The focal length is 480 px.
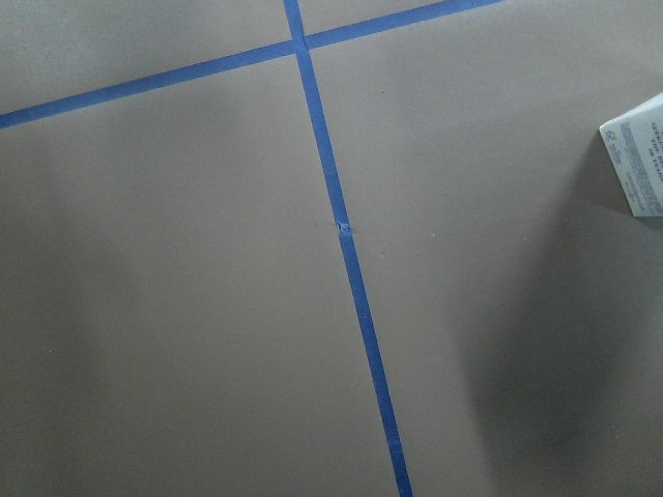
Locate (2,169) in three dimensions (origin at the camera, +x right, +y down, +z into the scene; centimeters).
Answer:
(-24.1, -6.0, 35.1)

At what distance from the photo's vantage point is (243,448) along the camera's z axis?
1.174ft

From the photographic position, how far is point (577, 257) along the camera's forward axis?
1.127 feet

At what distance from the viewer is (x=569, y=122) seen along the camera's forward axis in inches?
13.30

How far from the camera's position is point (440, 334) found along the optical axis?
0.35m

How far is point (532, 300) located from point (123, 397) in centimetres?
30.8

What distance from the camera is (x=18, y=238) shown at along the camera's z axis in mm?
354

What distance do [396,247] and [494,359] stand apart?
108 millimetres

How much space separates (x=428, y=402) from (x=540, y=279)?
0.394 ft

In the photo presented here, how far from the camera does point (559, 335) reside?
347 mm

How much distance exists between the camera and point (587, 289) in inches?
13.57

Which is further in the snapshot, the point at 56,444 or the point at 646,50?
the point at 56,444

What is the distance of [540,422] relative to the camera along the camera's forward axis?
35.1cm

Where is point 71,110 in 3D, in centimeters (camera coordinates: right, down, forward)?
(-18.8, -10.2, 34.8)

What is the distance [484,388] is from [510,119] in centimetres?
19.4

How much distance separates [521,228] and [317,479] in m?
0.24

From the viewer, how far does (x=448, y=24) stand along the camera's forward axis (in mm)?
336

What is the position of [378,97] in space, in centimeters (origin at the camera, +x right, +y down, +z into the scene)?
(3.3, -10.9, 34.1)

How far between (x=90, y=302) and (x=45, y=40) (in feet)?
0.63
